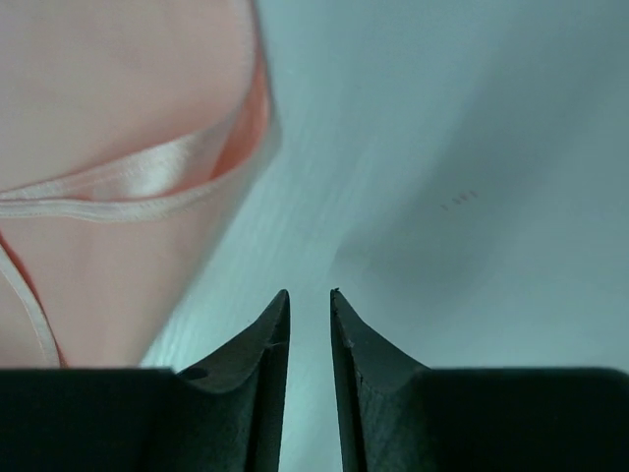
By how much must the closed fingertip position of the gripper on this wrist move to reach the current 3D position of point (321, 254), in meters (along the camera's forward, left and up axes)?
(0.033, -0.006, 0.013)

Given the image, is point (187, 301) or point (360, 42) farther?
point (187, 301)

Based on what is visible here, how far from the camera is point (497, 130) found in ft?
0.483

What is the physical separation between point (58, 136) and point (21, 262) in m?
0.083

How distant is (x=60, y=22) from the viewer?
158 mm

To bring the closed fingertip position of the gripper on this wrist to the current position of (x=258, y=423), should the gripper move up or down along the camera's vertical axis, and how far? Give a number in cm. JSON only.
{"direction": "down", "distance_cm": 2.5}

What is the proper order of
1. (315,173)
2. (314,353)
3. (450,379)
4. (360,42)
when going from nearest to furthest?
(450,379) → (360,42) → (315,173) → (314,353)

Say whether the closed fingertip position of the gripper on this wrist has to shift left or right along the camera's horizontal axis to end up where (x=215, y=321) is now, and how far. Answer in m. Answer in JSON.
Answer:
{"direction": "left", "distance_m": 0.051}

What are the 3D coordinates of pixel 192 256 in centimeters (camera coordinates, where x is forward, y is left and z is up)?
(19.3, 6.1, -1.0)

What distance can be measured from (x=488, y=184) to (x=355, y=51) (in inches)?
2.94

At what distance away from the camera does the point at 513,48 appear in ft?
0.446

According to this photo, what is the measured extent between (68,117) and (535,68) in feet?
0.643

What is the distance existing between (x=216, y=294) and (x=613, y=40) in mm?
195

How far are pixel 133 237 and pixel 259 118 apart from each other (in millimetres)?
92

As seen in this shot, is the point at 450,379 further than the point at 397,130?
No

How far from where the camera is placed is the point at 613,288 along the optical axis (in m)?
0.163

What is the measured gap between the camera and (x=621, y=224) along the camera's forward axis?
0.501 ft

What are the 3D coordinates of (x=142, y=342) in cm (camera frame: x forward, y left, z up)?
(22.3, 9.9, -6.2)

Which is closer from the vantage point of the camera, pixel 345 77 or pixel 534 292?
pixel 345 77

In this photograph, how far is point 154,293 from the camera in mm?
206

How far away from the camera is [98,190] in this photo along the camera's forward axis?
18.6cm

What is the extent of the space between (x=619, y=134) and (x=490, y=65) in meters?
0.054

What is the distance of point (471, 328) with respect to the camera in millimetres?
183

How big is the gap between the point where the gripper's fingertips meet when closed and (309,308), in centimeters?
4.9

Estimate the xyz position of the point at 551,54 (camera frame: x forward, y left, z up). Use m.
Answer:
(0.134, -0.085, 0.065)

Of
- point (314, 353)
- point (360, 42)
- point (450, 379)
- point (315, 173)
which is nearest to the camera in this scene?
point (450, 379)

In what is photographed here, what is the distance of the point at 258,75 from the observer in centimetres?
15.2
